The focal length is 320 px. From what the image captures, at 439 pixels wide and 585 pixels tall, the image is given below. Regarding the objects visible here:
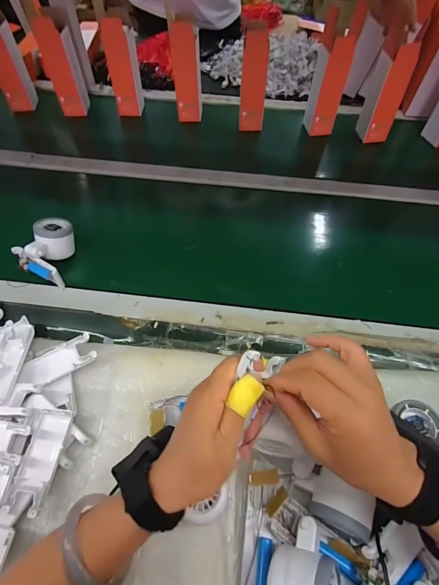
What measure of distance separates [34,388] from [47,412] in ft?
0.113

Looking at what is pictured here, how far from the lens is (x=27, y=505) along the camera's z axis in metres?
0.342

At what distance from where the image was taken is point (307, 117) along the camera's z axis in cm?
78.7

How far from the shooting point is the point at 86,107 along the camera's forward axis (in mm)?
835

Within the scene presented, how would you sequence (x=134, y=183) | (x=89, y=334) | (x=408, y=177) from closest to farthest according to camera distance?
(x=89, y=334)
(x=408, y=177)
(x=134, y=183)

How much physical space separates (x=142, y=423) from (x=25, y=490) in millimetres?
134

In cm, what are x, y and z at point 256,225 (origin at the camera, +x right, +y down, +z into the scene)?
(15.7, -28.5, 136.5)

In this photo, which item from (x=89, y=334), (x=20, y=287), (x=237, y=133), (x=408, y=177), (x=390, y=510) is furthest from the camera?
(x=408, y=177)

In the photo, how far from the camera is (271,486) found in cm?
35.2

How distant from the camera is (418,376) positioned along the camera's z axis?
17.71 inches

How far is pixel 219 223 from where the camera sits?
4.557 ft

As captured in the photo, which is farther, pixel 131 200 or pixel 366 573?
pixel 131 200

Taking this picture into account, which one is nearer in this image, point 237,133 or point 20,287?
point 20,287

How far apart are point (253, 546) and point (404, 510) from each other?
0.174 m

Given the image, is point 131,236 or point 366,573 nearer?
point 366,573

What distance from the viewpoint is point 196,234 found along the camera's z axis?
141.3 centimetres

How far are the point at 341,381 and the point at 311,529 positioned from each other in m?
0.185

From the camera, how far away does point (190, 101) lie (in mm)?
788

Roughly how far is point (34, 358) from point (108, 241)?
96.6cm

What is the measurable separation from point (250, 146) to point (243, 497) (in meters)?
0.781

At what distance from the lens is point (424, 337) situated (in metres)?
0.483

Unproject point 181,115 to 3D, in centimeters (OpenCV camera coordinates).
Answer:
(-9.6, -44.7, 81.0)

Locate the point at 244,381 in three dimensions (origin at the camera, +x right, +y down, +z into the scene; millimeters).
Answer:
(20, 71, 255)
